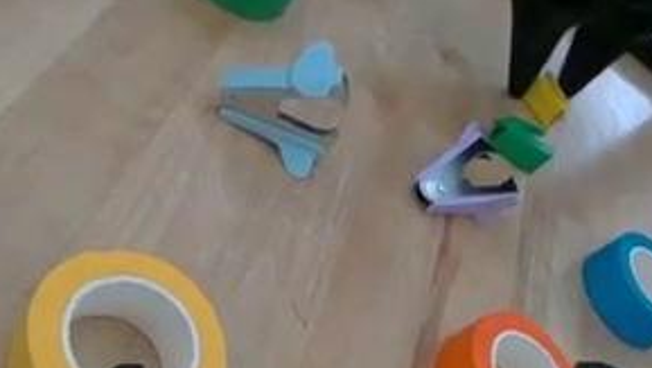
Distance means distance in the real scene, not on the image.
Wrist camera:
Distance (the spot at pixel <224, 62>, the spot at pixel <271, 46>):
3.6 cm
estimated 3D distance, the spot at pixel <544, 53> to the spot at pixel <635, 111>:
17.2 cm
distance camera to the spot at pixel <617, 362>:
38.6 cm
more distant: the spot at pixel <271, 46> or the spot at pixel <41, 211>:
the spot at pixel <271, 46>
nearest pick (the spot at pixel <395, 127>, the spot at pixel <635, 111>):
the spot at pixel <395, 127>
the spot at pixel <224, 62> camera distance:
34.4 cm
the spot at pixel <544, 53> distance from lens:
46.3 cm
